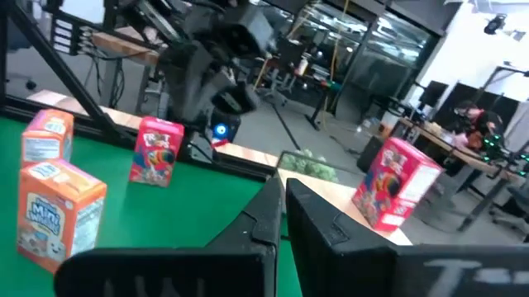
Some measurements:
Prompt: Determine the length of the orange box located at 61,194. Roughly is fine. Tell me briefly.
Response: Somewhere around 5 inches.

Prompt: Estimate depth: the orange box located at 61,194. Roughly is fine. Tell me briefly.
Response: 11 inches, roughly.

